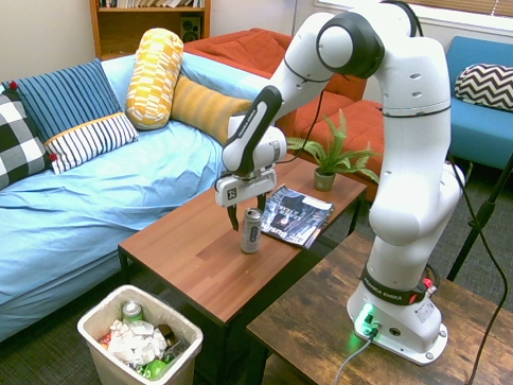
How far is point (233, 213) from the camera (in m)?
1.22
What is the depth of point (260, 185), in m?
1.23
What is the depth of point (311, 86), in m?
0.88
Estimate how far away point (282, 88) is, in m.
0.90
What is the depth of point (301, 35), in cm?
83.3
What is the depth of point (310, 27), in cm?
81.3
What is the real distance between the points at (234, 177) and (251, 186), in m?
0.06
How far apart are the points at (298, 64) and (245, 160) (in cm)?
25.4
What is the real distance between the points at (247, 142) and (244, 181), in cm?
22.2
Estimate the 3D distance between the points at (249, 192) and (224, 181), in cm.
9.3
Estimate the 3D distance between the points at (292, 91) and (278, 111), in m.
0.05
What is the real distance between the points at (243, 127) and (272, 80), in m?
0.13
